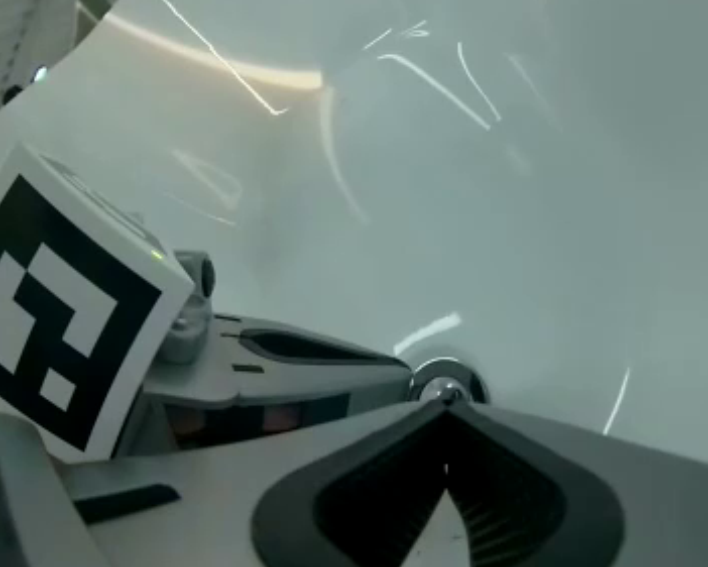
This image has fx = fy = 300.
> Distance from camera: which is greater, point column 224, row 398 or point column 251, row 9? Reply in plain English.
The more distant is point column 251, row 9.
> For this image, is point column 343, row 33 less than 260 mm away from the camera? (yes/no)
No.
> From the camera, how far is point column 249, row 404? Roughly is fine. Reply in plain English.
About 109 mm from the camera.
